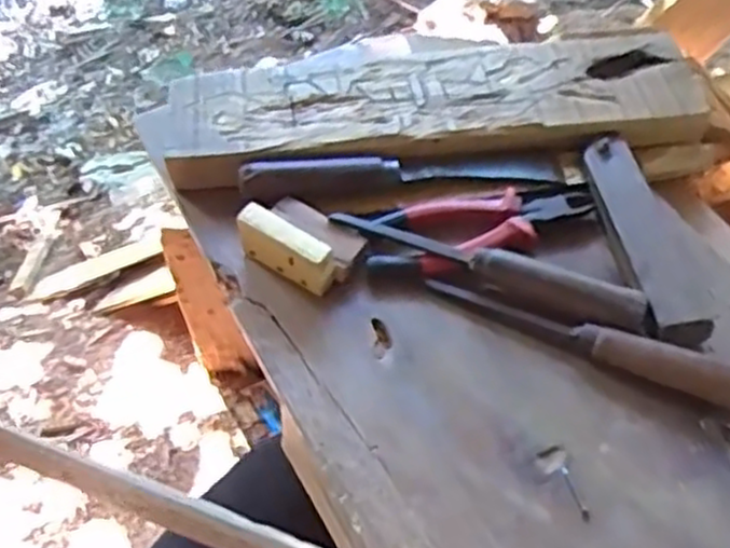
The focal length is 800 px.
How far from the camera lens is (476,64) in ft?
2.35

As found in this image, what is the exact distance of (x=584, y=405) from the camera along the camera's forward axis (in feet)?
1.82

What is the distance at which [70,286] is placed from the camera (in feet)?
6.39

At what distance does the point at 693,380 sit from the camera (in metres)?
0.54

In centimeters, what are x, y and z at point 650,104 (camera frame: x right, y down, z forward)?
(24.2, -14.4, 68.8)

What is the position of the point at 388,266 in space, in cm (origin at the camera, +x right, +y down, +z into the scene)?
(1.8, -0.6, 61.7)

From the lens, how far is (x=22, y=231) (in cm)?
253.8

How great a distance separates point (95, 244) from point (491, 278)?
1.69 m

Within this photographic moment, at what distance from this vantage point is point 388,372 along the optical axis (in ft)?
1.89

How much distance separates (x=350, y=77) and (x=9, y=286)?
175.5cm

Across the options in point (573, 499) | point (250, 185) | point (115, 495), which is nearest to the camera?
point (115, 495)

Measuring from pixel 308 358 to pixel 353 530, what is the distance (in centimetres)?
12.8

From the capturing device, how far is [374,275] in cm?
61.5

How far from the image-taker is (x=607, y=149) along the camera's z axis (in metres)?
0.66

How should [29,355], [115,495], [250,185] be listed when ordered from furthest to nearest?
[29,355] > [250,185] > [115,495]

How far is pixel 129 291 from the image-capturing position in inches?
67.11

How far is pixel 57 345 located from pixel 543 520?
139.7 cm

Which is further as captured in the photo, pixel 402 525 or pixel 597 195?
pixel 597 195

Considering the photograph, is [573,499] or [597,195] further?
[597,195]

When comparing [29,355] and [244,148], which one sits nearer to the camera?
[244,148]

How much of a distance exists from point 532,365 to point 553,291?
55 mm

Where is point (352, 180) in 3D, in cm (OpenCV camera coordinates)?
(-1.1, -7.7, 65.5)

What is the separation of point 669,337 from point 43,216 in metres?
2.46
